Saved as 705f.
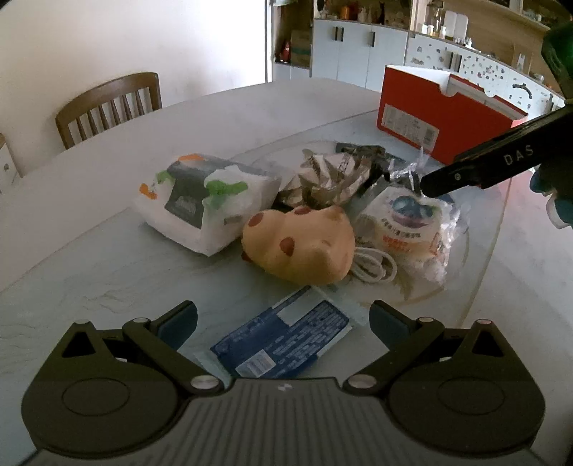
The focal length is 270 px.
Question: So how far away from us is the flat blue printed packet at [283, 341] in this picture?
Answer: Somewhere near 14.4 centimeters.

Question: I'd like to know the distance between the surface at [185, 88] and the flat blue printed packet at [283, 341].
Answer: About 125.4 centimeters.

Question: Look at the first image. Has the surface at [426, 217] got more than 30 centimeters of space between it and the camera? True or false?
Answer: false

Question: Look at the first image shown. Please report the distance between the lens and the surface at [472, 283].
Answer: Maybe 18.7 centimeters.

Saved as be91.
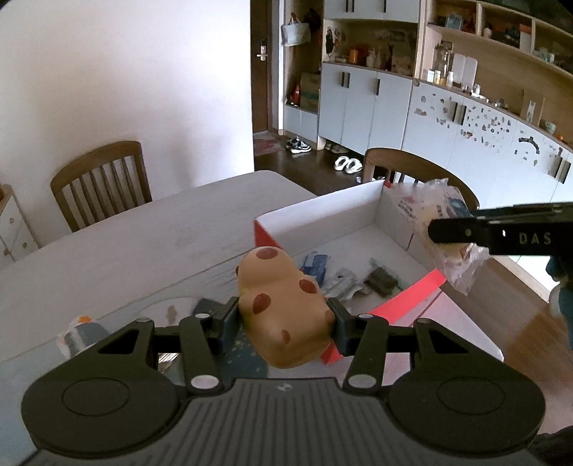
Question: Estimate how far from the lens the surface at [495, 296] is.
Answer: 132.5 centimeters from the camera.

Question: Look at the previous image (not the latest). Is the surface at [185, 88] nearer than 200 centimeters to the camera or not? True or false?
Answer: true

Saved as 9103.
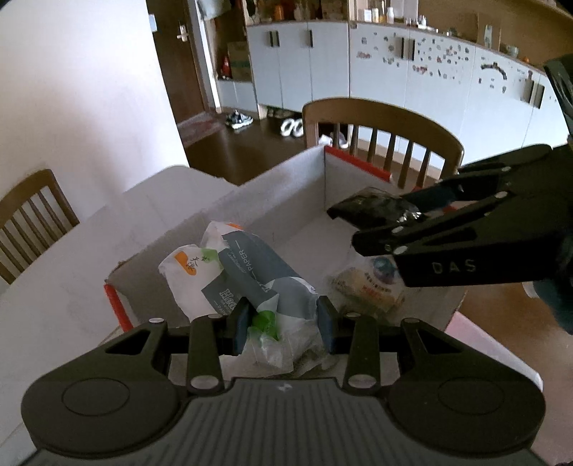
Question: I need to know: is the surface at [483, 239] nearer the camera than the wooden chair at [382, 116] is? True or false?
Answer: true

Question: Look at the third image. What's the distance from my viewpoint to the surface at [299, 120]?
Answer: The surface at [299, 120] sits about 218.8 centimeters away.

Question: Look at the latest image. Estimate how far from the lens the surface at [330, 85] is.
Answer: Depth: 177.1 centimeters.

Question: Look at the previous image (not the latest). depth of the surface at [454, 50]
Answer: Depth: 138.8 centimeters.

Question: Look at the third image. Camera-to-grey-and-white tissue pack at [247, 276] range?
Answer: Roughly 15.0 centimeters.

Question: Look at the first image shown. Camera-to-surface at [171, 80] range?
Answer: 96.6 centimeters from the camera.

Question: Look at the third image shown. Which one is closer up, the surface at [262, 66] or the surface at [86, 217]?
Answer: The surface at [86, 217] is closer to the camera.

